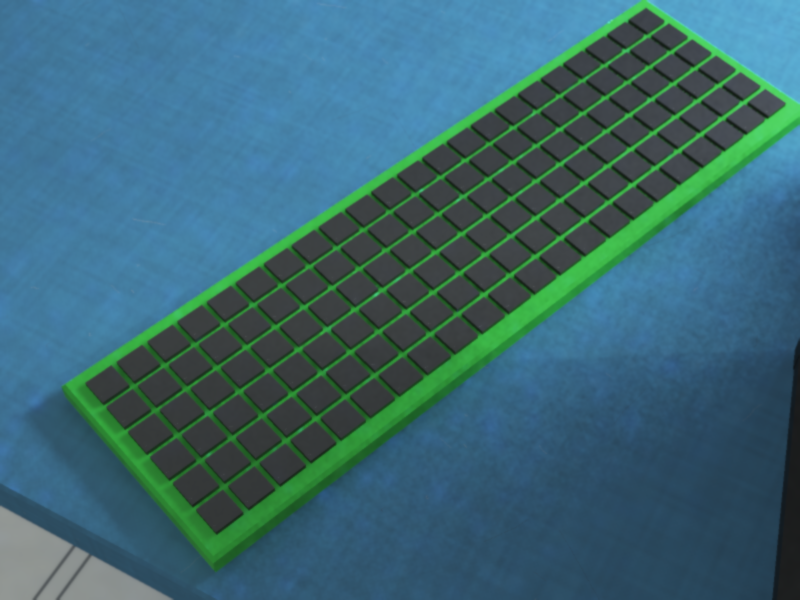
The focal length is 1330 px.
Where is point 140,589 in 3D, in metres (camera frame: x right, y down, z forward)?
(-0.275, 0.307, 1.410)

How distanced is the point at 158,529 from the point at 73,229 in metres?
0.20

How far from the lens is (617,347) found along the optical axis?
70.0cm

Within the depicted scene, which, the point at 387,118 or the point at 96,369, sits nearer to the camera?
the point at 96,369

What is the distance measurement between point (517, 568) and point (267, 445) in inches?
5.28

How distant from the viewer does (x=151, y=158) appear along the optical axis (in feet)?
2.57

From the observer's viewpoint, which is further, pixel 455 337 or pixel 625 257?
pixel 625 257

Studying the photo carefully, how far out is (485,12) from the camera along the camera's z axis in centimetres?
85.3

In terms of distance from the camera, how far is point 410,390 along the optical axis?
670mm

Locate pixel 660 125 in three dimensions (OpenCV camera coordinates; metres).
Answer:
(0.151, -0.101, 0.772)

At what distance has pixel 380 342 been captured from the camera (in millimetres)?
683

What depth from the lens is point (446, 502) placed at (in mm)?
648

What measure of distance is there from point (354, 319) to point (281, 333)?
39mm

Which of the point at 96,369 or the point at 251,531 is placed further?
the point at 96,369

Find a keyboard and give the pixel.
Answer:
(422, 277)

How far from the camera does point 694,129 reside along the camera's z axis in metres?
0.77

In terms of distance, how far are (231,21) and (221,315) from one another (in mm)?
244

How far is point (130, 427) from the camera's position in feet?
2.16
